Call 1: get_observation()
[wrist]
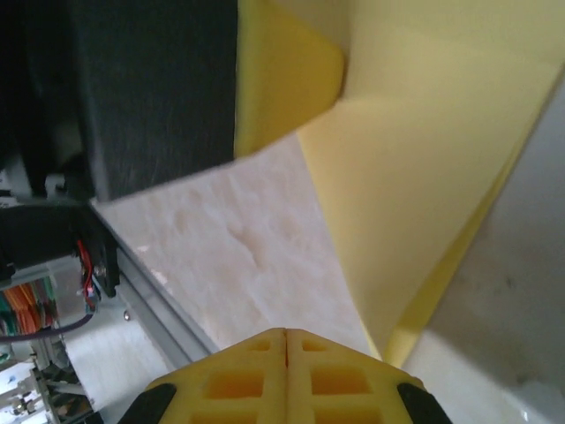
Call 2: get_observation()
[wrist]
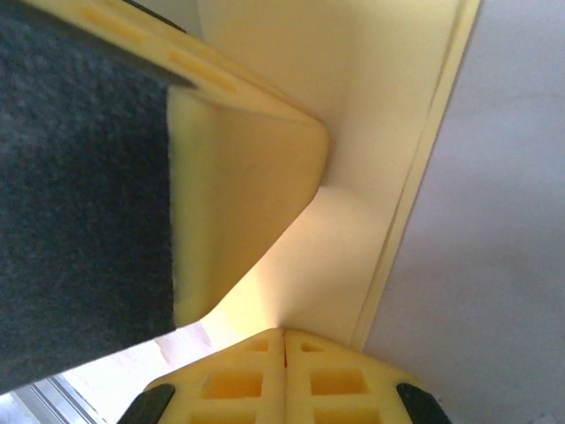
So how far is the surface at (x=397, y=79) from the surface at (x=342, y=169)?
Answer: My estimate is 1.9 centimetres.
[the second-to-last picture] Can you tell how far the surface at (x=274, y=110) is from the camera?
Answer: Its depth is about 8.1 centimetres.
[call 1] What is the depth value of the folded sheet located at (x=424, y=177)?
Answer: About 8.9 centimetres from the camera.
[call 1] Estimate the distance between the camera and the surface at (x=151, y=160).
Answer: Estimated at 7.6 centimetres.
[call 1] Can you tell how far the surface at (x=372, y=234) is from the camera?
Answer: The surface at (x=372, y=234) sits about 10.5 centimetres away.
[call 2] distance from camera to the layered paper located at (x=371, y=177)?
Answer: Approximately 6.8 centimetres.
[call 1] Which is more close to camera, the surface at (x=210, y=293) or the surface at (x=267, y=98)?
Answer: The surface at (x=267, y=98).
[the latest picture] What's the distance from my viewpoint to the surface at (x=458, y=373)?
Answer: Estimated at 7.0 centimetres.
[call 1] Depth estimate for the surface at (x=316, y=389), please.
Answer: I'd estimate 7.1 centimetres.
